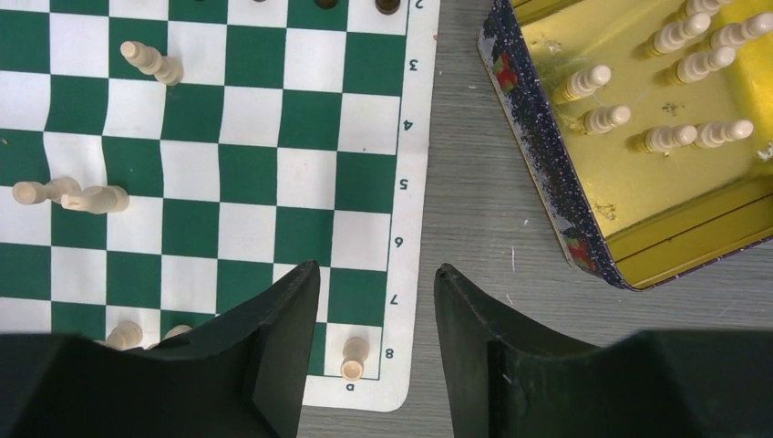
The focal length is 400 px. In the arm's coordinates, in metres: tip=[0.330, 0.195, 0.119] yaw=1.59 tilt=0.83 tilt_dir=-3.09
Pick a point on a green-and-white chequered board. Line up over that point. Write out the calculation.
Green-and-white chequered board: pixel (264, 157)
Going straight down, the gripper lands at: (381, 245)
Gap right in the image: about -0.073 m
Gap up in the image: about 0.055 m
Image right, in the arm's axes = (cos(yaw), sin(yaw)) = (cos(1.59), sin(1.59)) = (-0.019, 1.000)
Image up, in the arm's axes = (-sin(yaw), cos(yaw)) = (-1.000, -0.019)
Move = gap right * image right + gap up * image up = -0.073 * (-0.019, 1.000) + 0.055 * (-1.000, -0.019) = (-0.054, -0.074) m
Goal = tip + move = (0.330, 0.195) + (-0.054, -0.074) = (0.276, 0.121) m
Distance to move = sqrt((-0.054)^2 + (-0.074)^2) = 0.092 m
Already lined up (within 0.02 m)? 0.092 >= 0.02, so no
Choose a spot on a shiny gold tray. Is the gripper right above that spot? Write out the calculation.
Shiny gold tray: pixel (680, 201)
Going straight down, the gripper lands at: (381, 245)
Gap right in the image: about 0.189 m
Gap up in the image: about 0.028 m
Image right, in the arm's axes = (cos(yaw), sin(yaw)) = (cos(1.59), sin(1.59)) = (-0.019, 1.000)
Image up, in the arm's axes = (-sin(yaw), cos(yaw)) = (-1.000, -0.019)
Move = gap right * image right + gap up * image up = 0.189 * (-0.019, 1.000) + 0.028 * (-1.000, -0.019) = (-0.032, 0.188) m
Goal = tip + move = (0.330, 0.195) + (-0.032, 0.188) = (0.298, 0.383) m
Distance to move = sqrt((-0.032)^2 + 0.188^2) = 0.191 m
Lined up (within 0.02 m)? 0.191 >= 0.02, so no
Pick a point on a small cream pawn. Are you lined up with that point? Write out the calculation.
Small cream pawn: pixel (607, 118)
Going straight down, the gripper lands at: (381, 245)
Gap right in the image: about 0.127 m
Gap up in the image: about 0.074 m
Image right, in the arm's axes = (cos(yaw), sin(yaw)) = (cos(1.59), sin(1.59)) = (-0.019, 1.000)
Image up, in the arm's axes = (-sin(yaw), cos(yaw)) = (-1.000, -0.019)
Move = gap right * image right + gap up * image up = 0.127 * (-0.019, 1.000) + 0.074 * (-1.000, -0.019) = (-0.076, 0.126) m
Goal = tip + move = (0.330, 0.195) + (-0.076, 0.126) = (0.254, 0.321) m
Distance to move = sqrt((-0.076)^2 + 0.126^2) = 0.147 m
Lined up (within 0.02 m)? 0.147 >= 0.02, so no
